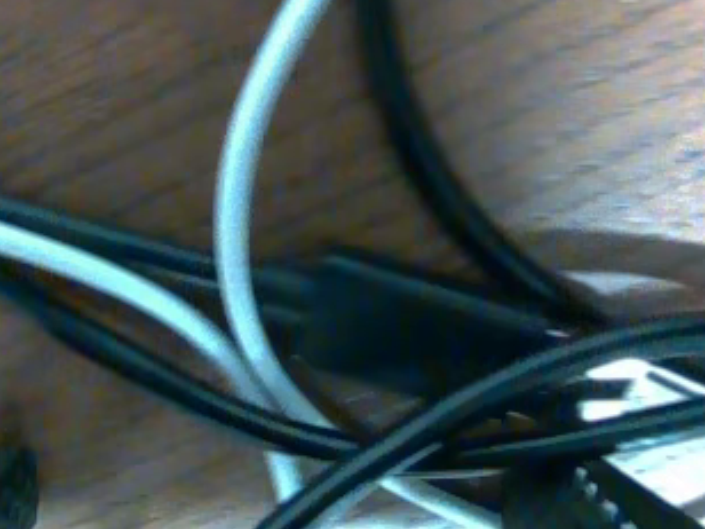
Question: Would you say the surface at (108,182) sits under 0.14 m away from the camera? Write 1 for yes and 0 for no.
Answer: 1

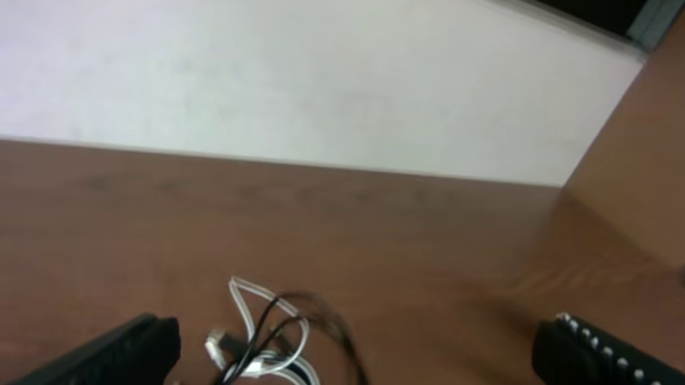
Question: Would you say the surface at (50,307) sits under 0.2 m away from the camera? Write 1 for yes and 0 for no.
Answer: 0

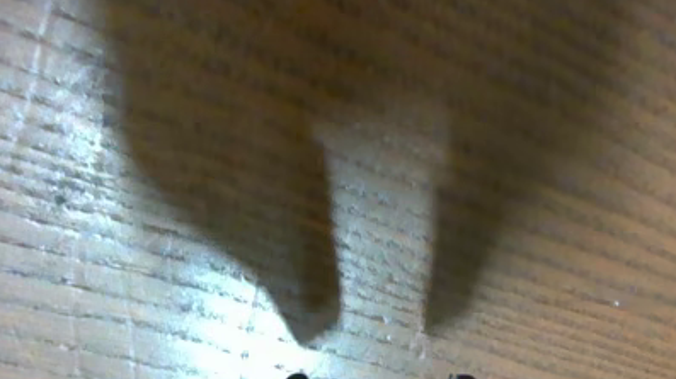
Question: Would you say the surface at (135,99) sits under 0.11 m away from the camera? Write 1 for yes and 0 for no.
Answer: 1

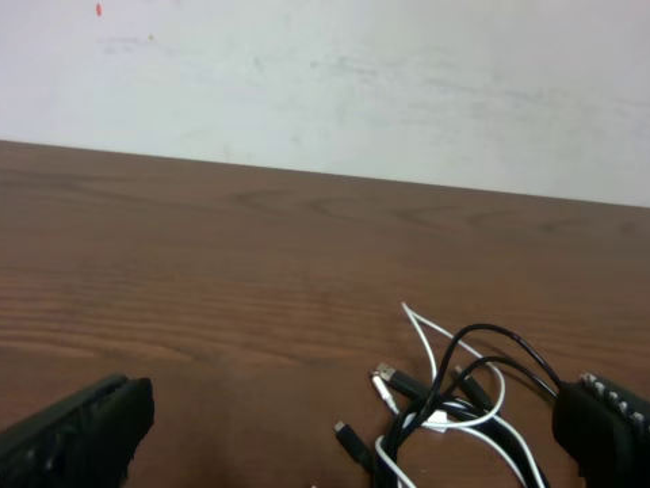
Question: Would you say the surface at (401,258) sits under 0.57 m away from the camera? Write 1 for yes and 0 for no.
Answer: 1

